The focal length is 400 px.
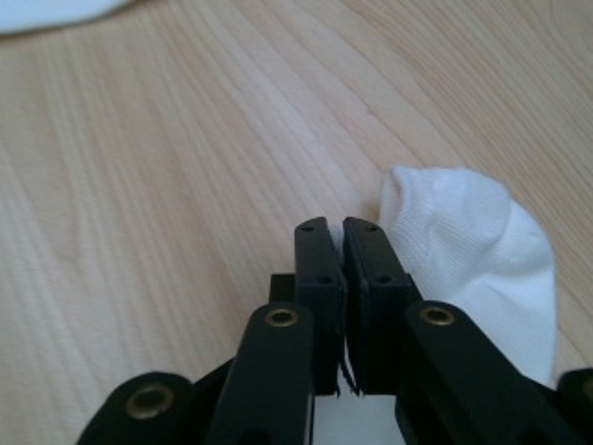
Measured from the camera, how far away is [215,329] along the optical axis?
117mm

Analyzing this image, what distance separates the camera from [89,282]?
11.7 centimetres

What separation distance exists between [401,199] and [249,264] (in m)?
0.050

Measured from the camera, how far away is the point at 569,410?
0.053 metres

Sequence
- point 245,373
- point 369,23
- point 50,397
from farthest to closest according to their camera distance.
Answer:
point 369,23 → point 50,397 → point 245,373

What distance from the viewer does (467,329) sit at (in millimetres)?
64

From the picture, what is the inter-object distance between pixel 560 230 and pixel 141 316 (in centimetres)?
14.7

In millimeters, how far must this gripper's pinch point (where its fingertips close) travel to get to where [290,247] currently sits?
21

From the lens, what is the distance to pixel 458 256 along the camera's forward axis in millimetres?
111

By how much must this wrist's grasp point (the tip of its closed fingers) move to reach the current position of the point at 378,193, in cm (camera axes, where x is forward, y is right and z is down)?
(2.9, 1.8, -1.7)

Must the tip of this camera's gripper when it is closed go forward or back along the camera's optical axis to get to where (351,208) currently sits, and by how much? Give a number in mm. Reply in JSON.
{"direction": "forward", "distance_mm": 25}

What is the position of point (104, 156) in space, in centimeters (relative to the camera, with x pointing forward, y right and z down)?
(13.1, -6.2, -2.1)

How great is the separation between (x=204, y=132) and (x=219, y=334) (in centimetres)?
6.8

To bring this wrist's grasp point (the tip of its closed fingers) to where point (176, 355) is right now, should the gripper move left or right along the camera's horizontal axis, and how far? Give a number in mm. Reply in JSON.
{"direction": "left", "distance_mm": 44}

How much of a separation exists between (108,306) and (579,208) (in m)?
0.168

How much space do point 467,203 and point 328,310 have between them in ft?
0.200

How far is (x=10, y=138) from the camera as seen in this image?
129 millimetres

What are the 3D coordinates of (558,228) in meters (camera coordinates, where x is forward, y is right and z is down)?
(0.147, 0.097, 0.002)

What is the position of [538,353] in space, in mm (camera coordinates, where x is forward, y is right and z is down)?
(106, 65, 35)

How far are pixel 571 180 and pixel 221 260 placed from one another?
13.8cm

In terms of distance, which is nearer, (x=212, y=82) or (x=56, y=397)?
(x=56, y=397)

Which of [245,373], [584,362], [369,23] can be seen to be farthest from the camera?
[369,23]

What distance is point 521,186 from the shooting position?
151 mm

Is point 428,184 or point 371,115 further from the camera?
point 371,115

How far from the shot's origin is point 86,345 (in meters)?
0.111

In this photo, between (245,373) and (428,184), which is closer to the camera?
(245,373)

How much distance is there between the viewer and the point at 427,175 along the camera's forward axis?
4.59 inches
